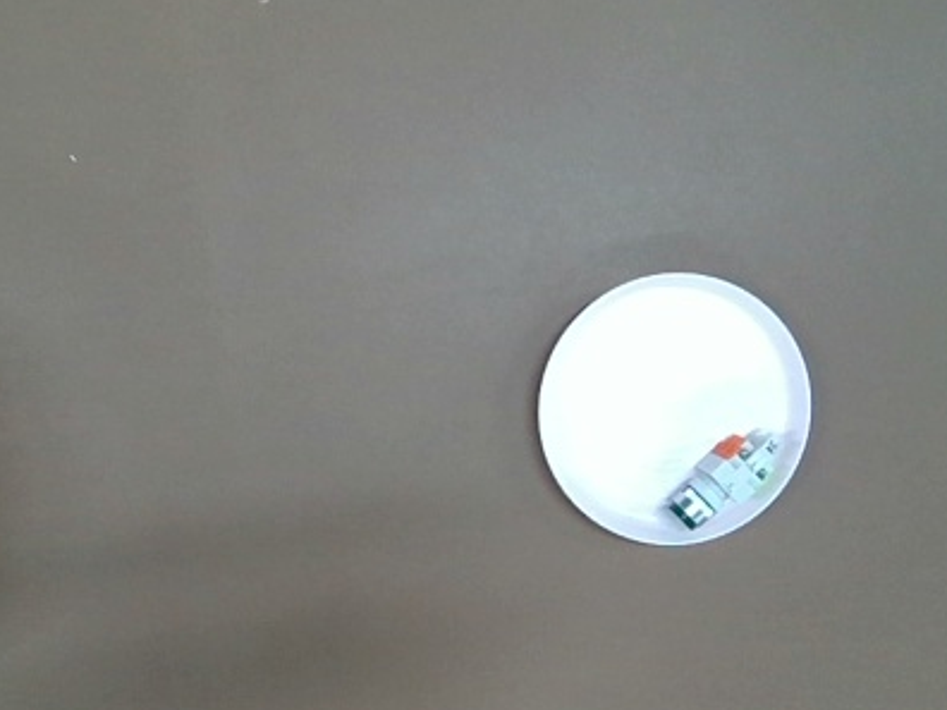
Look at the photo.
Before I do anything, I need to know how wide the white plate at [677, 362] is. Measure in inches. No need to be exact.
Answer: Around 7 inches.
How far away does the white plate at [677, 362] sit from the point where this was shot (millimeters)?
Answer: Around 632 millimeters.
